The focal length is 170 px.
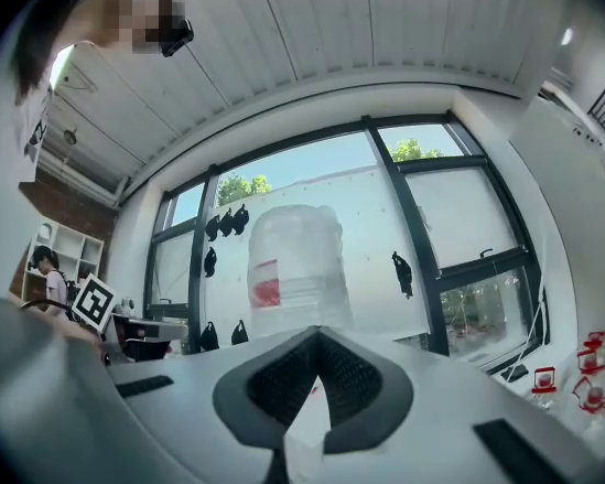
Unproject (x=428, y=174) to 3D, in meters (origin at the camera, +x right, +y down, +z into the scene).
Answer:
(0.903, -0.505, 0.976)

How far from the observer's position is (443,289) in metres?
0.725

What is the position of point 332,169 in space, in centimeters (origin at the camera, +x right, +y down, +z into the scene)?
(24.2, -61.5, 132.8)

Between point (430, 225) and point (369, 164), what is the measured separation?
2.247ft

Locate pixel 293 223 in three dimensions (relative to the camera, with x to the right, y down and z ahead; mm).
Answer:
(-21, -44, 393)

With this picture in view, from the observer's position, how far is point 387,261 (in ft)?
3.111

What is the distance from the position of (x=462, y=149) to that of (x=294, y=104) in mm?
1534

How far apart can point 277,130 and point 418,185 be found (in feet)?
4.415

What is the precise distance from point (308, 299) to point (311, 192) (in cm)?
109.7

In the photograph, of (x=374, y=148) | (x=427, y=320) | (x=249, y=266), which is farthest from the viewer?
(x=374, y=148)

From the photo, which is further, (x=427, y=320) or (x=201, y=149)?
(x=201, y=149)

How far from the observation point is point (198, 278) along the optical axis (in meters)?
1.323

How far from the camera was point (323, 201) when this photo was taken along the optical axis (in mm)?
1231

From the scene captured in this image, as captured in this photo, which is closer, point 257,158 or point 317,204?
point 317,204

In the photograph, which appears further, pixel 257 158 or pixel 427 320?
pixel 257 158

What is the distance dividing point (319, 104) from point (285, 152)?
0.558 m

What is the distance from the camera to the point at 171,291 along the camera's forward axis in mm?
1407

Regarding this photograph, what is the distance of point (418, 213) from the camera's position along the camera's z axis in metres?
0.897

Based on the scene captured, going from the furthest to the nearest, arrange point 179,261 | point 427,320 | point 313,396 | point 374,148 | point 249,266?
point 179,261 → point 374,148 → point 427,320 → point 249,266 → point 313,396

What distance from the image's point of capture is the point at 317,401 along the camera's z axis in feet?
0.867

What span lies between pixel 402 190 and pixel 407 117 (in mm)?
947

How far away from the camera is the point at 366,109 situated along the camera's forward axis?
4.029 ft

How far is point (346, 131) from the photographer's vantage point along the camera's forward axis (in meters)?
1.393
